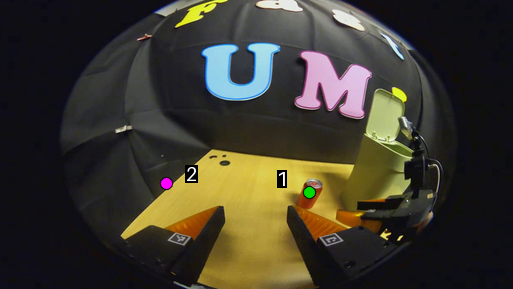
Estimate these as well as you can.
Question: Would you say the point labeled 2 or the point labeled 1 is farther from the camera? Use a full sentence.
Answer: Of the point labeled 2 and the point labeled 1, the more distant from the viewpoint is the point labeled 2.

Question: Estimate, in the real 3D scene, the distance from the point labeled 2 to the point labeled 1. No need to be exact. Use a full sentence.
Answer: The distance of the point labeled 2 from the point labeled 1 is about 82cm.

